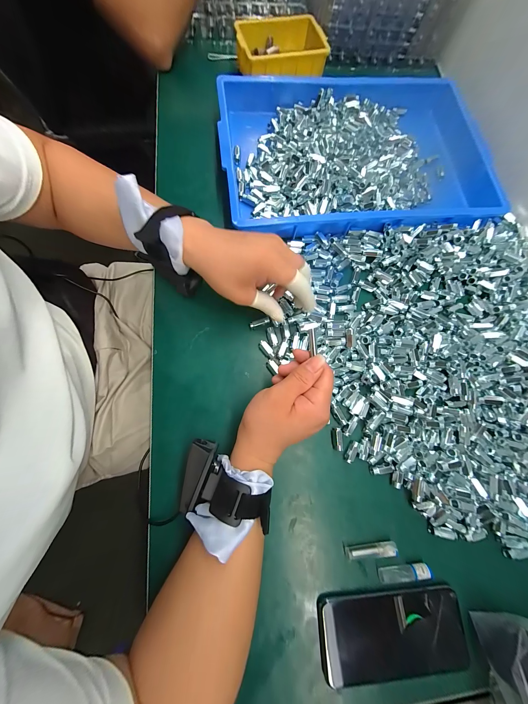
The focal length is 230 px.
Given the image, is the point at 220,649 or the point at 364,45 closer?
the point at 220,649

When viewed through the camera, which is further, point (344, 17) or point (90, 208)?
point (344, 17)

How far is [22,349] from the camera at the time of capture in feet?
0.81

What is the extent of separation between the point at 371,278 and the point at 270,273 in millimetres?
190

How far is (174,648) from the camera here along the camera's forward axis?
201 millimetres

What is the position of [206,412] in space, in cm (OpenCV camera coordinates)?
(-7.3, 7.6, 29.4)

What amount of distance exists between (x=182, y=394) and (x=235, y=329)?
0.11m

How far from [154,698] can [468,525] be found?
34.4cm

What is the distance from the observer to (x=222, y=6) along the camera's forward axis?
46.2 centimetres

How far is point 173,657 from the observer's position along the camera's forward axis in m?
0.20

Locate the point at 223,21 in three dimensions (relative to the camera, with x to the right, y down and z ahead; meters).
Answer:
(-0.080, -0.652, 0.461)

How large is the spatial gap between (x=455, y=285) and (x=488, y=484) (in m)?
0.27

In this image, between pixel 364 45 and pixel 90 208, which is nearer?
pixel 90 208

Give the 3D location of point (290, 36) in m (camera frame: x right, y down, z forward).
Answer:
(0.047, -0.553, 0.409)

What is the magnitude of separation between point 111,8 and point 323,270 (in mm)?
555

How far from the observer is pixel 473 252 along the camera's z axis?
0.35 m

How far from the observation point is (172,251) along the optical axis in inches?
9.72

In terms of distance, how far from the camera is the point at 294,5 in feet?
1.56

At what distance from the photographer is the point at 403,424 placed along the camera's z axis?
288mm

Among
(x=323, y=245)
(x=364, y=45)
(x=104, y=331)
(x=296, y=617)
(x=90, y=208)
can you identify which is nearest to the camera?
(x=296, y=617)

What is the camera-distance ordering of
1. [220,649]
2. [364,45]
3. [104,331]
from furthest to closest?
1. [364,45]
2. [104,331]
3. [220,649]

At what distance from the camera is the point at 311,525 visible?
27.5 centimetres

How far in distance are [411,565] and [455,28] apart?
35.80 inches
